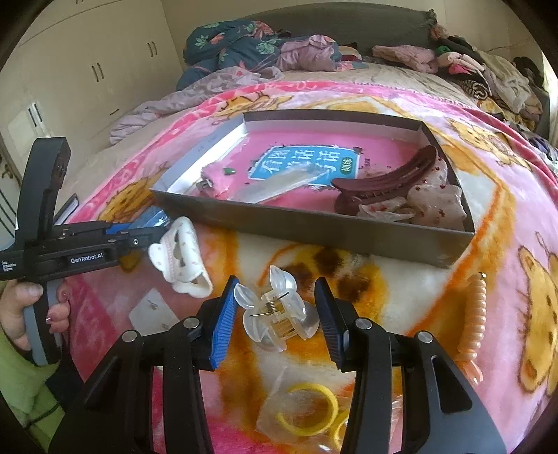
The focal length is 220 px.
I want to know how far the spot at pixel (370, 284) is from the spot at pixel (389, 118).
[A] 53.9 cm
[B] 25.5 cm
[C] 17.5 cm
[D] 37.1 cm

B

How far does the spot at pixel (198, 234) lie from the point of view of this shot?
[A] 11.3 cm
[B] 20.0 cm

B

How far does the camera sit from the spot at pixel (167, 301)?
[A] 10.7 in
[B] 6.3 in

B

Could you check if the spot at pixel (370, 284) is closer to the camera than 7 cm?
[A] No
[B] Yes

A

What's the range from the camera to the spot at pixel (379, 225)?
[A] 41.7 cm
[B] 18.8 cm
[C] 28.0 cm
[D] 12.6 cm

D

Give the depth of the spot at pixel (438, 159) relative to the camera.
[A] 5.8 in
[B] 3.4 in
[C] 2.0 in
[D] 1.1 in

A

